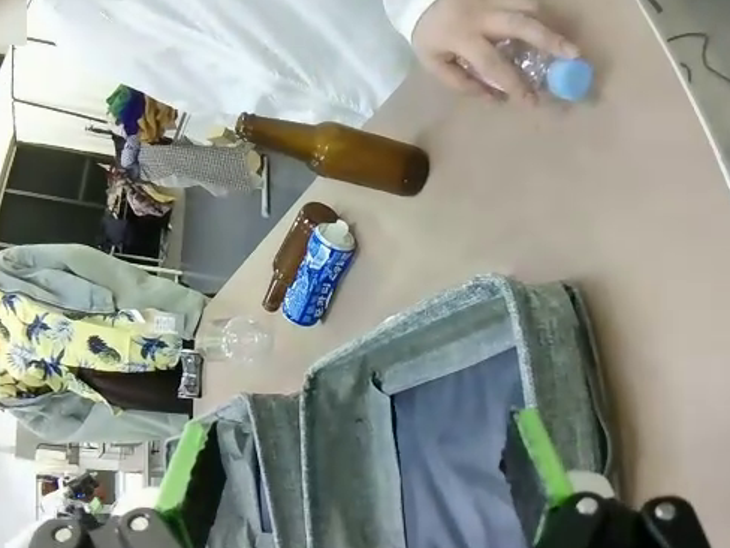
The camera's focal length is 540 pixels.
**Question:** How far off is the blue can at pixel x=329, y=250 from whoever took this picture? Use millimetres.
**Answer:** 617 mm

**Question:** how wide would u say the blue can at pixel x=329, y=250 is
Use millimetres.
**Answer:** 49 mm

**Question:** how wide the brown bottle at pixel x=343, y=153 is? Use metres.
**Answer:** 0.051 m

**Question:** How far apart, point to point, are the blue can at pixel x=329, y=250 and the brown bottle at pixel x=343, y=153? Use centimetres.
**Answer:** 15.3 cm

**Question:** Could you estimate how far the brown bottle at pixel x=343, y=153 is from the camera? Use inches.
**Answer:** 19.3 in

